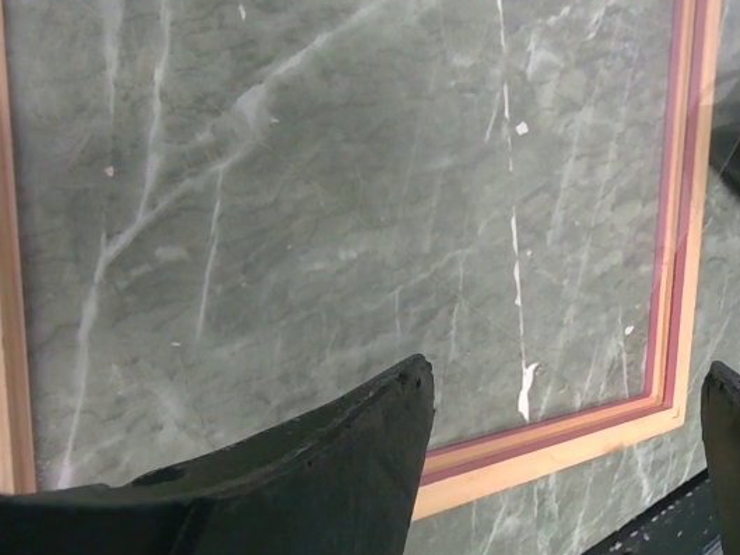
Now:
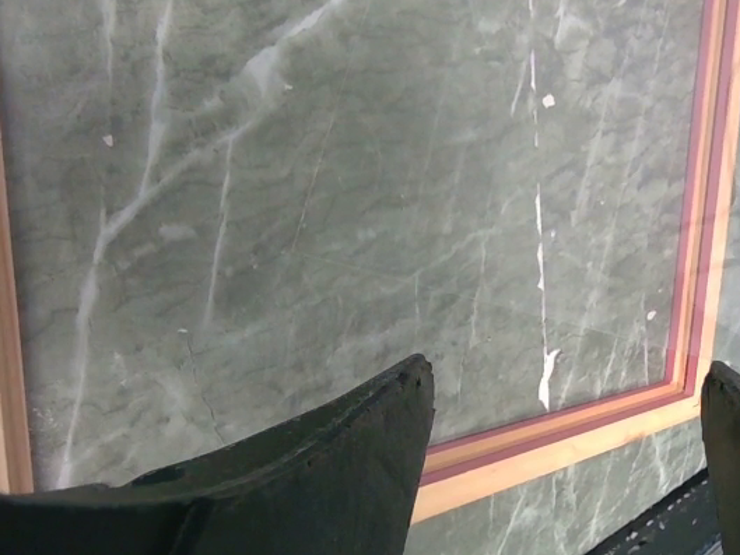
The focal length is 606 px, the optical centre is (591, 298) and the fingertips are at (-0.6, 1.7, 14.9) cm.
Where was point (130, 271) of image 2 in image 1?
[128, 290]
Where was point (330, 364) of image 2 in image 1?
[315, 376]
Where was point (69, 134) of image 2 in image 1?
[74, 167]
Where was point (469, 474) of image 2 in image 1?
[450, 481]
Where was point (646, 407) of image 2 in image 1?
[627, 418]
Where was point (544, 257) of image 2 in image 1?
[521, 275]
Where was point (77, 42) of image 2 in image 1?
[83, 85]
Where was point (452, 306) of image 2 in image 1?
[432, 322]
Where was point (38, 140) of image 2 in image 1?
[46, 172]
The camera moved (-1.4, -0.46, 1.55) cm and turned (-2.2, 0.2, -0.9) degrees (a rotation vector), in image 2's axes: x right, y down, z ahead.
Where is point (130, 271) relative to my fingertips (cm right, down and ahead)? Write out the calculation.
Same point in image 1: (128, 290)
Lens distortion: small
Without the rotation = (128, 290) rotated by (2.2, -0.2, 0.9) degrees = (124, 259)
Shift in y = 259 - 271 = -12 px
Pixels from centre = 259 - 298 = -39 px
Depth = (focal length * move down - pixels from centre * move ahead) / shift = (606 * (-0.46) - (-39) * 1.55) / (-12) = (-278.76 - (-60.45)) / (-12) = -218.31 / (-12) = 18.2 cm
Right of the camera ≈ -14.0 cm
Down from the camera ≈ -0.8 cm
From the fingertips = (right, down, depth) - fingertips = (-14.0, -0.8, 18.2) - (-0.6, 1.7, 14.9) = (-13.4, -2.5, 3.3) cm
Would closing now pinch that exact spot? no
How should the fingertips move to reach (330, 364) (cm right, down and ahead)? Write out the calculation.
Same point in image 1: (315, 376)
Lens distortion: small, but the parallax is too slight for a reliable depth
Depth ≈ 22.3 cm
Right of the camera = (x - centre x) * depth / focal length = (330 - 591) * 22.3 / 606 = -9.6 cm
Down from the camera = (y - centre y) * depth / focal length = (364 - 298) * 22.3 / 606 = 2.4 cm
From the fingertips = (right, down, depth) - fingertips = (-9.6, 2.4, 22.3) - (-0.6, 1.7, 14.9) = (-9.0, 0.7, 7.4) cm
Would closing now pinch that exact spot? no
